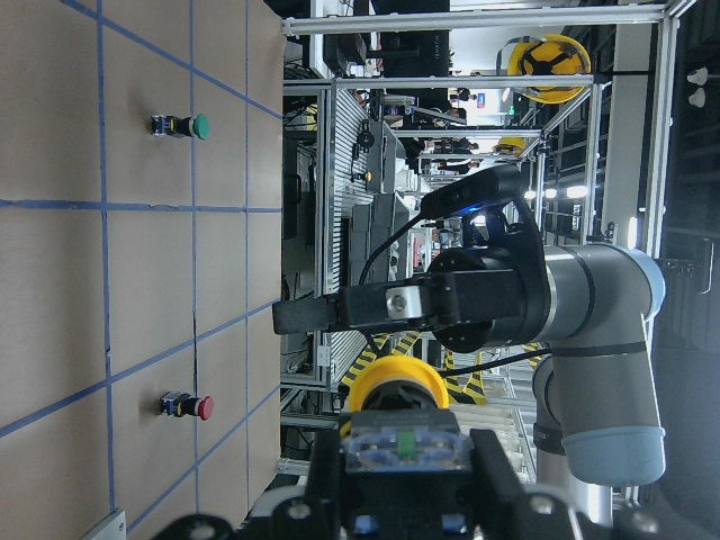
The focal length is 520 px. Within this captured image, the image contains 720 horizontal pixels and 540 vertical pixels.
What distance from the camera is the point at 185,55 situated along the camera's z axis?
2.869 ft

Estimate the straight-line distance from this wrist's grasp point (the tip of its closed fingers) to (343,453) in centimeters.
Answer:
2.8

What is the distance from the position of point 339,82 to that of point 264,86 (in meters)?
0.706

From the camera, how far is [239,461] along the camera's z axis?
46.74 inches

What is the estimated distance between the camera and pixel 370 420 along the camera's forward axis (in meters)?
0.154

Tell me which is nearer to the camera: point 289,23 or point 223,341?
point 223,341

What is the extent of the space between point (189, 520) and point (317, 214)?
6.423ft

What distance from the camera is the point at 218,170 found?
101.7 cm

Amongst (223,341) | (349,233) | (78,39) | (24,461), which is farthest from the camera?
(349,233)

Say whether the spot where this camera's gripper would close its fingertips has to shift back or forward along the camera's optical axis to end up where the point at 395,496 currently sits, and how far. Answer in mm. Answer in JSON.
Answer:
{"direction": "back", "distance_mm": 29}

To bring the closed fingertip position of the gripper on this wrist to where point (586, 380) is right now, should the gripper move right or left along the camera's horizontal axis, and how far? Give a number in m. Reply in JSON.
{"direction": "right", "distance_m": 0.164}

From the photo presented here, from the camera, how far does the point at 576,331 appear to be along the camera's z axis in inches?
15.68

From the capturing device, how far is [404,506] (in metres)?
0.132

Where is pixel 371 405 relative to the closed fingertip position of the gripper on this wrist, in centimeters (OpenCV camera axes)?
(-0.9, -1.2, 1.8)

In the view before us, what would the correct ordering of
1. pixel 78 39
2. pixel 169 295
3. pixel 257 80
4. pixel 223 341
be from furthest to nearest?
pixel 257 80
pixel 223 341
pixel 169 295
pixel 78 39

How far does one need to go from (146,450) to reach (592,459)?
2.213ft

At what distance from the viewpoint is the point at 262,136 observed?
1.234 meters

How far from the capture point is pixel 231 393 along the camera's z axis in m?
1.127

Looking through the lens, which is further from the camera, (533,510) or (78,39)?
(78,39)

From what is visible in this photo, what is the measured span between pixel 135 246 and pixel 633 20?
1.174m

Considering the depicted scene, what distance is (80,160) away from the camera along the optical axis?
0.647 m

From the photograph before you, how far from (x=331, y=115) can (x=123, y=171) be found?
131.4 centimetres

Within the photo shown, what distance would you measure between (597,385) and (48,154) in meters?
0.616

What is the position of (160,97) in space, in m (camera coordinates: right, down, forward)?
(-0.314, -0.271, 0.809)

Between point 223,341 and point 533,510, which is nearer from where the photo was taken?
point 533,510

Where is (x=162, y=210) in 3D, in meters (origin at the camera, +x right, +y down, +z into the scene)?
(-0.319, -0.098, 0.831)

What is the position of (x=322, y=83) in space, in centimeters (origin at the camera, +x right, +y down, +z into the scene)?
(-14.8, -68.3, 189.0)
